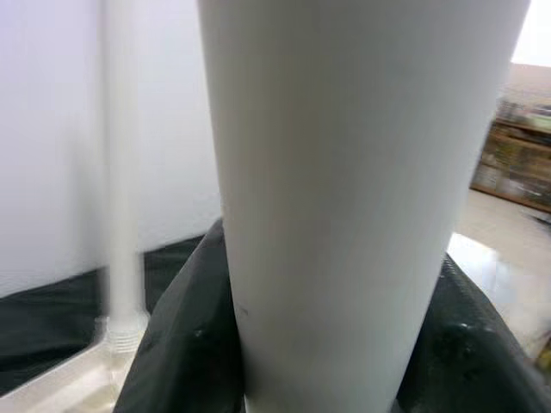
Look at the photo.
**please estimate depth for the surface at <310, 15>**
4.1 cm.

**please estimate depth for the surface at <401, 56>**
4.2 cm.

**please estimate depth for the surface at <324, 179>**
5.0 cm.

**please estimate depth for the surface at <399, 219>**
5.3 cm.

